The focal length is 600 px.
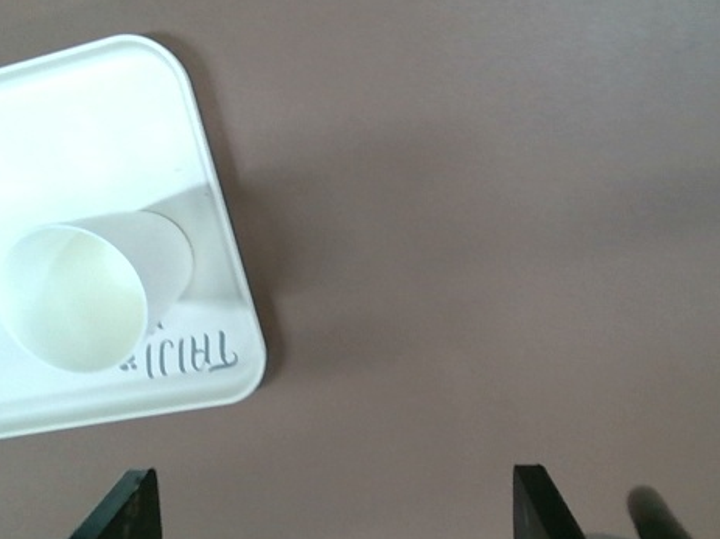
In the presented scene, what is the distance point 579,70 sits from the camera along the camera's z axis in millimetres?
304

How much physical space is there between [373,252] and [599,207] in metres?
0.126

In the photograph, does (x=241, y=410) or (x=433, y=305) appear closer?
(x=433, y=305)

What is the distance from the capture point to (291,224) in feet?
1.141

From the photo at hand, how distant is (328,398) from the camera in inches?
14.80

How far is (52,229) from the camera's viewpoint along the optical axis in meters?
0.291

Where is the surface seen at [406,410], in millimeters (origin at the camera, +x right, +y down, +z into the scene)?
(29, 87, 371)

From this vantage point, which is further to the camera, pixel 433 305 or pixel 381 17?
pixel 433 305

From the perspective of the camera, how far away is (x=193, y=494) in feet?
1.345

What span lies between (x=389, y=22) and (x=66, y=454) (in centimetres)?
35.0

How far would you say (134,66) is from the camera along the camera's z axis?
1.084ft

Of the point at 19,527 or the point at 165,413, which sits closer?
the point at 165,413

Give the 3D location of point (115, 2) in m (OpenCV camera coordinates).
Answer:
(-0.133, -0.146, 0.326)

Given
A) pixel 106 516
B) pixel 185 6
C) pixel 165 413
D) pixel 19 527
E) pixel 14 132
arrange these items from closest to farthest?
1. pixel 106 516
2. pixel 185 6
3. pixel 14 132
4. pixel 165 413
5. pixel 19 527

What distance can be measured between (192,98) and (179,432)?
21.3 centimetres

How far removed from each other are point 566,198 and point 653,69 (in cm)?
7.8

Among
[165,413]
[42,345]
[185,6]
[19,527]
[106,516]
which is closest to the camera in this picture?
[106,516]

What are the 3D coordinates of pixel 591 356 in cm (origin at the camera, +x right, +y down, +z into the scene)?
(13.4, 5.0, 34.6)

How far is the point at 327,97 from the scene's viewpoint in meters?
0.325

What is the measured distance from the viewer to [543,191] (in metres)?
0.324

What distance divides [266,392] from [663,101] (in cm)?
28.1

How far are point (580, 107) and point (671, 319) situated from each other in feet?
0.426

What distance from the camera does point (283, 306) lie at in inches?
14.29
